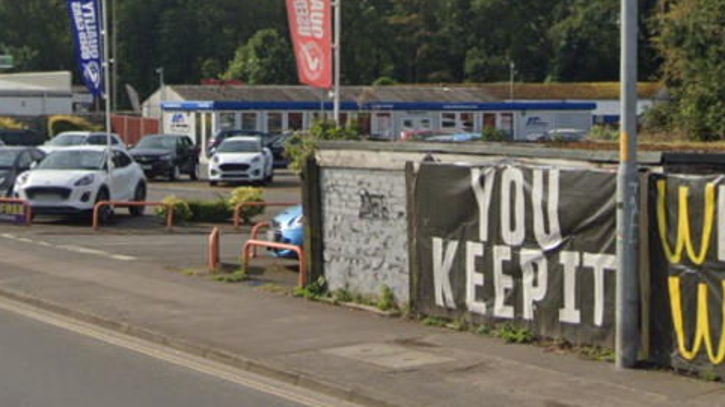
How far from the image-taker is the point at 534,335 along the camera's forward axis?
12953 mm

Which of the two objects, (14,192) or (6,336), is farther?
(14,192)

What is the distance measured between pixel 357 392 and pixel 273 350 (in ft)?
7.13

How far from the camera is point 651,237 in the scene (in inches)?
455

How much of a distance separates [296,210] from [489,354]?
813 centimetres

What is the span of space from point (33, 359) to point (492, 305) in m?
4.67

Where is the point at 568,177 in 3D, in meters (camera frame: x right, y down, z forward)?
(2.12, -0.26, 12.49)

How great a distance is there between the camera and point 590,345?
483 inches

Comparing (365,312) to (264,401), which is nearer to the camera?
(264,401)

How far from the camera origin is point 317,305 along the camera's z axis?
16.0m

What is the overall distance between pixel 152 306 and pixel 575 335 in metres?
5.85

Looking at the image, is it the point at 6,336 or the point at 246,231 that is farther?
the point at 246,231

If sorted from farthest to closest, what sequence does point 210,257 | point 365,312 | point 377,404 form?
point 210,257
point 365,312
point 377,404

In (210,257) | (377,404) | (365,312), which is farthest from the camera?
(210,257)

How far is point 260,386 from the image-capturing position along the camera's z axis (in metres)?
11.7

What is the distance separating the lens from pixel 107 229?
26.0 metres

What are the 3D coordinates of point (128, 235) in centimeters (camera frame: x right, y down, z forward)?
(-447, 60, 2492)

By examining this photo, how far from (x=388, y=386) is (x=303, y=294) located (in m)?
5.50

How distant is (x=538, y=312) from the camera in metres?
12.9

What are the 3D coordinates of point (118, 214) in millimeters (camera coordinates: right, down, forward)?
(-5454, 215, 29052)

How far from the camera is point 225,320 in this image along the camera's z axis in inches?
584

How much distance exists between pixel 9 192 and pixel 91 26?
4.24 m

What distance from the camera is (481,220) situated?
13610mm
